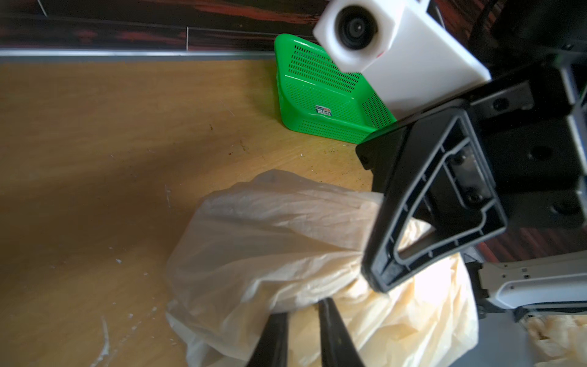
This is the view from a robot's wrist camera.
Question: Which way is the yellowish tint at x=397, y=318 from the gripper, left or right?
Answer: To bring the tool in line with the yellowish tint at x=397, y=318, nudge it right.

